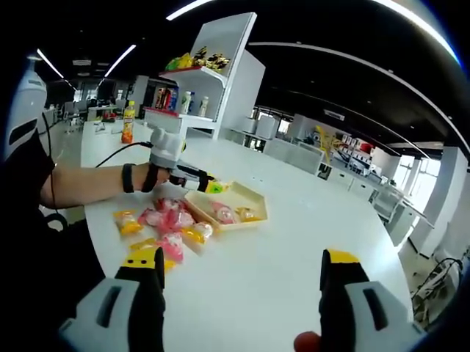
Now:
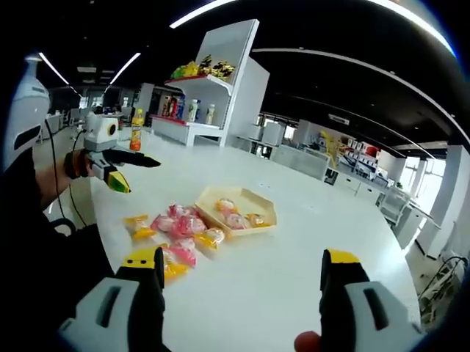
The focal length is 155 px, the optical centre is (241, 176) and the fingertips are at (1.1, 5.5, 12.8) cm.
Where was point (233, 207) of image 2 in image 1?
[224, 200]
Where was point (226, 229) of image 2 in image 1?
[215, 224]
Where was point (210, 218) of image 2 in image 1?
[199, 212]
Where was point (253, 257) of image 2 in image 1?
[243, 252]
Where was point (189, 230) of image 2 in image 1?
[177, 224]
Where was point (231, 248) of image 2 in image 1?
[220, 242]
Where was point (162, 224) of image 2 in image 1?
[150, 218]
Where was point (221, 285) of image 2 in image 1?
[209, 281]
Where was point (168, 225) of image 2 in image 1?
[156, 219]
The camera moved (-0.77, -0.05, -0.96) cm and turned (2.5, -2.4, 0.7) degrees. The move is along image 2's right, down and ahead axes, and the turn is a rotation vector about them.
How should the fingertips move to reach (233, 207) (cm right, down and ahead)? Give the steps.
Same point in image 1: (224, 200)
Lens distortion: small
Without the rotation = (224, 200) rotated by (-2.5, 2.4, -0.7) degrees = (231, 207)
Shift in x = 231 - 233 = -2 px, too small to triangulate
Depth by eye: about 38.1 cm
Right of the camera = (x - centre x) * depth / focal length = (233 - 241) * 38.1 / 155 = -2.0 cm
Down from the camera = (y - centre y) * depth / focal length = (207 - 176) * 38.1 / 155 = 7.6 cm
Offset = (right, down, depth) - fingertips = (-2.0, 7.6, 38.1) - (1.1, 5.5, 12.8) = (-3.1, 2.1, 25.3) cm
Between the fingers? no
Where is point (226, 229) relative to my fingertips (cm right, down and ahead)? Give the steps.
Same point in image 1: (215, 224)
Lens distortion: small
Without the rotation = (215, 224) rotated by (-2.5, 2.4, -0.7) degrees = (222, 231)
Shift in x = 222 - 226 = -4 px, too small to triangulate
Depth by eye: about 28.8 cm
Right of the camera: about -2.9 cm
Down from the camera: about 10.4 cm
Offset = (right, down, depth) - fingertips = (-2.9, 10.4, 28.8) - (1.1, 5.5, 12.8) = (-4.0, 4.9, 16.0) cm
Between the fingers? no
